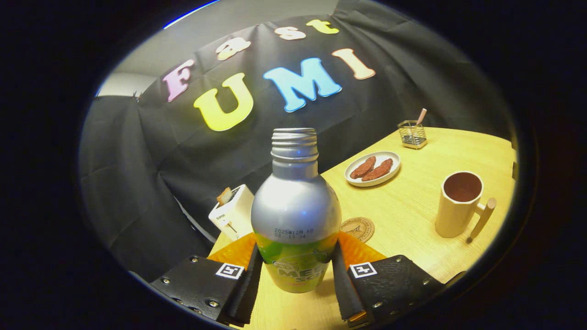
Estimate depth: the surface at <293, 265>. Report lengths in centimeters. 8.8 centimeters
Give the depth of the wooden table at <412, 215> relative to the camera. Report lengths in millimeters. 252 millimeters
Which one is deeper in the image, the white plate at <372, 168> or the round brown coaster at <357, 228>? the white plate
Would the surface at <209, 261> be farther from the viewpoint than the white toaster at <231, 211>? no
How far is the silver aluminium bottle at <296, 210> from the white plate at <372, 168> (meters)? 0.505 meters
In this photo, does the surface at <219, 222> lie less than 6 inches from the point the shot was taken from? no
